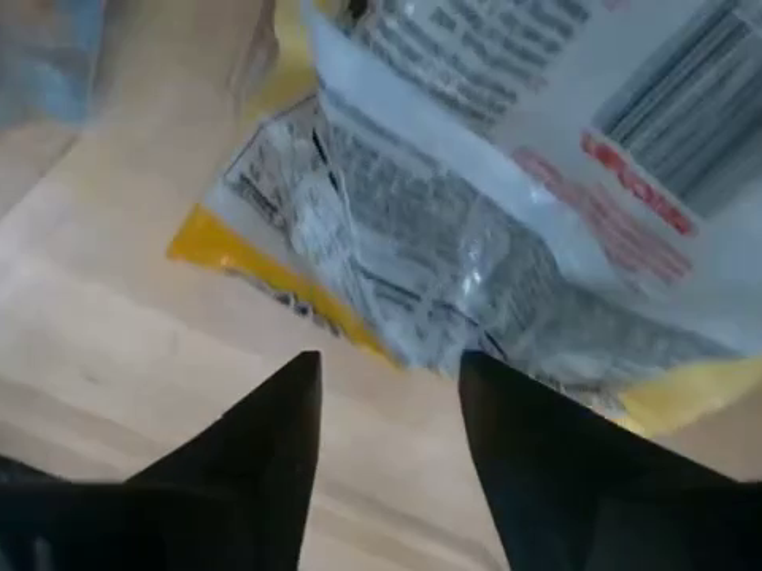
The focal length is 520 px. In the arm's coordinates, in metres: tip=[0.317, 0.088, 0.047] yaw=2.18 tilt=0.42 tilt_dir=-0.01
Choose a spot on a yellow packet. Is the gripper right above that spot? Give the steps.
Yellow packet: at (510, 238)
Spot straight below the gripper: (418, 290)
Offset right in the image ≈ 0.021 m
Offset up in the image ≈ 0.014 m
Image right, in the arm's axes = (cos(yaw), sin(yaw)) = (cos(2.18), sin(2.18)) = (-0.572, 0.820)
Image up, in the arm's axes = (-sin(yaw), cos(yaw)) = (-0.820, -0.572)
Move = offset right · image right + offset up · image up = 0.021 · (-0.572, 0.820) + 0.014 · (-0.820, -0.572) = (-0.023, 0.009) m
Target = tip + move = (0.317, 0.088) + (-0.023, 0.009) = (0.294, 0.097) m
Length of the move = √((-0.023)² + 0.009²) = 0.025 m
Lined up (within 0.02 m)? 0.025 ≥ 0.02, so no
